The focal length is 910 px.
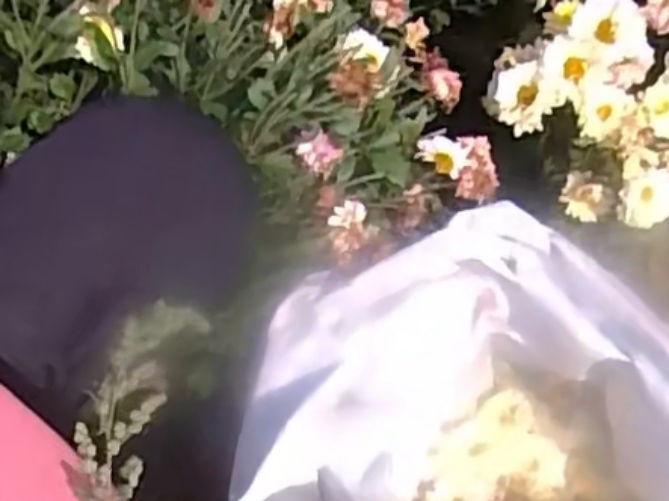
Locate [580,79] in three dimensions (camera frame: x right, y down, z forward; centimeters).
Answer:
(17.2, -12.0, 66.1)

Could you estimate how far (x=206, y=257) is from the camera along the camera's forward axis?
561 mm

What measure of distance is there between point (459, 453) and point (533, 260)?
163mm

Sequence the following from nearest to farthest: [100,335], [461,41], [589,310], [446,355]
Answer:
[100,335]
[589,310]
[446,355]
[461,41]

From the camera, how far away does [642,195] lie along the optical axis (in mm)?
678

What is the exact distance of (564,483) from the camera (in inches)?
27.56

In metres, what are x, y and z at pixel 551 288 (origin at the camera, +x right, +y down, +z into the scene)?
(0.134, 0.024, 0.578)

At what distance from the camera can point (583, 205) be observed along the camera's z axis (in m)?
0.711

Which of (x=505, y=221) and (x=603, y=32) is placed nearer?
(x=505, y=221)

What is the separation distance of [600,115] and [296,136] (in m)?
0.226

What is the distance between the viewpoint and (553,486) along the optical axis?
0.692 metres

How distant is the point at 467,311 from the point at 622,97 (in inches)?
7.40

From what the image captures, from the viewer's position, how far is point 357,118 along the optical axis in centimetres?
58.5

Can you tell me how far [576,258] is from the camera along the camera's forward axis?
57.7 centimetres

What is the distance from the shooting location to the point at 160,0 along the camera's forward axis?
0.653 metres

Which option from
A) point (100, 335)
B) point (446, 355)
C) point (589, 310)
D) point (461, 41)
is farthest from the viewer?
point (461, 41)

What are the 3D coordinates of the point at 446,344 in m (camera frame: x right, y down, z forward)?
(0.075, 0.065, 0.627)

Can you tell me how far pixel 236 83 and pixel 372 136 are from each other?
0.101m

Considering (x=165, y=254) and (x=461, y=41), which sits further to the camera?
(x=461, y=41)

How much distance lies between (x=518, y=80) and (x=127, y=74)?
277 mm

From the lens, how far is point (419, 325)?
1.989 ft

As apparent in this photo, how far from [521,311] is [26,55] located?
0.367 m
